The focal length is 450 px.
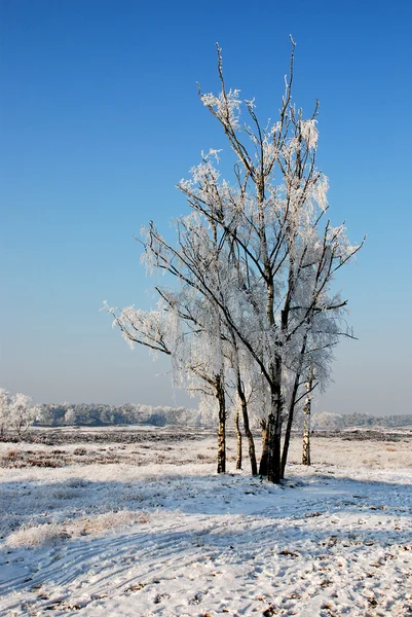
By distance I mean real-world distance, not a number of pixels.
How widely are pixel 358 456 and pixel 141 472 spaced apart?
2505cm

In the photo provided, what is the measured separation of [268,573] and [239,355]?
465 inches

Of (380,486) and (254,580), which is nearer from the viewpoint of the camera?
(254,580)

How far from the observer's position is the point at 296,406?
23.0 m

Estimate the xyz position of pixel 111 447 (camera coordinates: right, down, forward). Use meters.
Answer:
(-10.03, 14.77, 48.25)

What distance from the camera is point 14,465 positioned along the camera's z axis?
26.8m

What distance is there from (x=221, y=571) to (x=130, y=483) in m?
10.8

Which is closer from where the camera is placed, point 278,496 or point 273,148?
point 278,496

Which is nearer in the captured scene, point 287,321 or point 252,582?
point 252,582

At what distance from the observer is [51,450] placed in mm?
41688

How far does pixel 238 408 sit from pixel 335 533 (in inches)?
455

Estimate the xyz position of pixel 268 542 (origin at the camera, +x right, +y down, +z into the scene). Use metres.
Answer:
(1.15, 4.27, 8.31)

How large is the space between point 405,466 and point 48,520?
28.6m

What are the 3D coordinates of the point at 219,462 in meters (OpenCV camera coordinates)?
(0.59, 6.83, 20.23)

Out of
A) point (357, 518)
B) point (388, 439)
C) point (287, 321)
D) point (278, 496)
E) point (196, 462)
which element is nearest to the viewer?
point (357, 518)

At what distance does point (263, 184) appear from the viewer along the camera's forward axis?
18.3 m

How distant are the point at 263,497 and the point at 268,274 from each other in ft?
27.5

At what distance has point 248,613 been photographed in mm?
5375

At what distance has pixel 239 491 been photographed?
14.4 meters

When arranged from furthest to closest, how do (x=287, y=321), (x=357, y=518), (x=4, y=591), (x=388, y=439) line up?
(x=388, y=439) → (x=287, y=321) → (x=357, y=518) → (x=4, y=591)

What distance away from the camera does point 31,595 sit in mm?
5996

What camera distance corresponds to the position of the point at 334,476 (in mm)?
19969

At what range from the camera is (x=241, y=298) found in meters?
17.5
